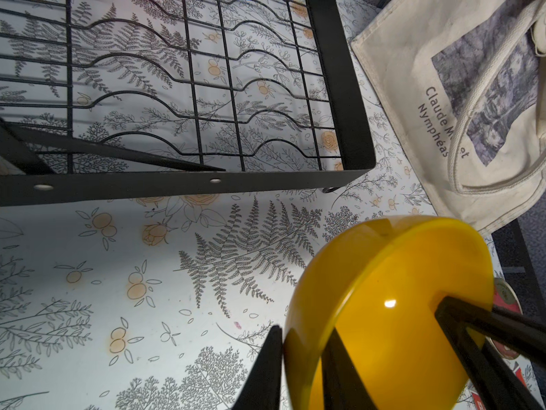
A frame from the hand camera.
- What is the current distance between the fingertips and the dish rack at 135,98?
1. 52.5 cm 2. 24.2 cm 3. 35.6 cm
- 2.
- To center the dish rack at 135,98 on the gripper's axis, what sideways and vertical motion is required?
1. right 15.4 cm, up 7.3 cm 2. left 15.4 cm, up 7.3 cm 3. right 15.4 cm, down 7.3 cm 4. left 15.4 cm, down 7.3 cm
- 2.
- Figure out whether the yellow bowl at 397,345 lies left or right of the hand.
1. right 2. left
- 1.
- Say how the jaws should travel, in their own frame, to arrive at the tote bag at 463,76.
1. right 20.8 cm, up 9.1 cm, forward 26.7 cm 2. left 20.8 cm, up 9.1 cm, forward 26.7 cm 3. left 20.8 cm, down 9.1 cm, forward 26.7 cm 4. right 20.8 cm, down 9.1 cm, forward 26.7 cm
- 1.
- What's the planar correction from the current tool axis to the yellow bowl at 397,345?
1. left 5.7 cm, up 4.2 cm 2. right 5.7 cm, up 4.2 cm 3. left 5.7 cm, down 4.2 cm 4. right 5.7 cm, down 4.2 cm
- 4.
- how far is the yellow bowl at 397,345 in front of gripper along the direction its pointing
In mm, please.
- 23 mm
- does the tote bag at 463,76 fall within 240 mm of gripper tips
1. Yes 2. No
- 2.
